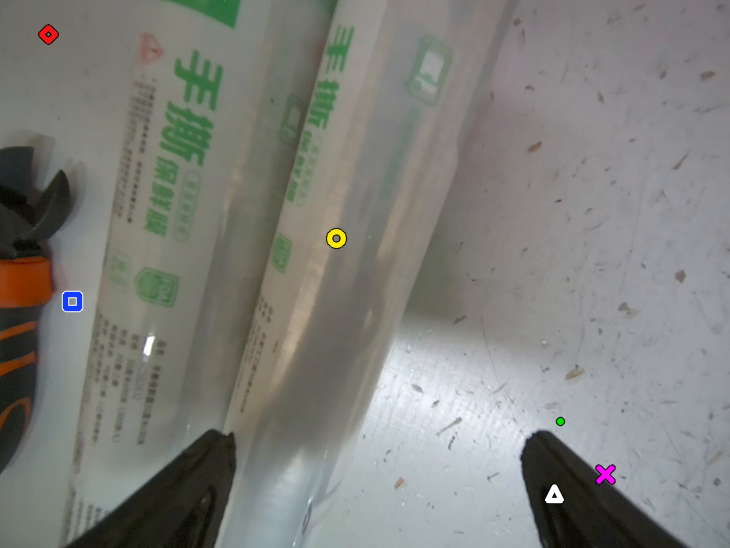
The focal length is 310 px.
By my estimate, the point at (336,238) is 0.083 meters from the camera.
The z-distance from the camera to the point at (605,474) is 0.136 meters.
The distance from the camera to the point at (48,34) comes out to 0.124 meters.
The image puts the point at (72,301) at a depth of 0.144 meters.
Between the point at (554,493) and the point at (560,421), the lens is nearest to the point at (554,493).
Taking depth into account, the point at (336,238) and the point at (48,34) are 0.145 meters apart.
